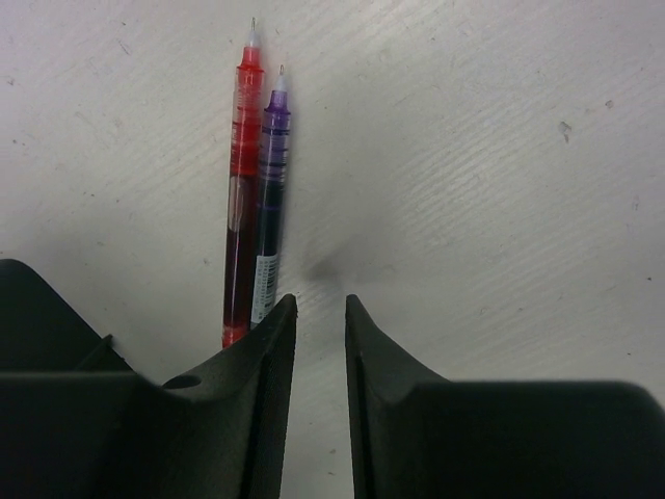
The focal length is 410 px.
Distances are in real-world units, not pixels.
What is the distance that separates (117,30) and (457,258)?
0.142 metres

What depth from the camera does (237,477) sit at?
71 mm

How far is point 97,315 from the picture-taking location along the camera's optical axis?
0.177 m

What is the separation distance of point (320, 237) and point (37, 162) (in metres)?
0.111

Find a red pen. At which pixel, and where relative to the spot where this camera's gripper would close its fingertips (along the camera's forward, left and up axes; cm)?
(242,198), offset (-0.3, 2.6, 4.4)

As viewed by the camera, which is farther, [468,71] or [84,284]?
[84,284]

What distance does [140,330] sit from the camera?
17.9 centimetres

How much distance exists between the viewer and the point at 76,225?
6.34 inches

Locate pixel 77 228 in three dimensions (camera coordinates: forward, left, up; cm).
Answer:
(16.1, 10.5, 1.0)

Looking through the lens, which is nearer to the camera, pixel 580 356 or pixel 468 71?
pixel 468 71

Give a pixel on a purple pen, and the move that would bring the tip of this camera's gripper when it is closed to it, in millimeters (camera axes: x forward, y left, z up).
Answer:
[271, 198], offset (-4, 16, 44)

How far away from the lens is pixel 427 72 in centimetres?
13.0

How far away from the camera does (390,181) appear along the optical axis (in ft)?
0.474

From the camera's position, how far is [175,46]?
0.133 m

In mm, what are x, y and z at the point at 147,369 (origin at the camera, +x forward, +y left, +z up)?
(187, 89, -54)

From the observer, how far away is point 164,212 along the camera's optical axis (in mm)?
156

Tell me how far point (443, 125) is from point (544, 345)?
0.328 ft

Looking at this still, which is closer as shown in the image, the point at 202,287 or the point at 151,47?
the point at 151,47
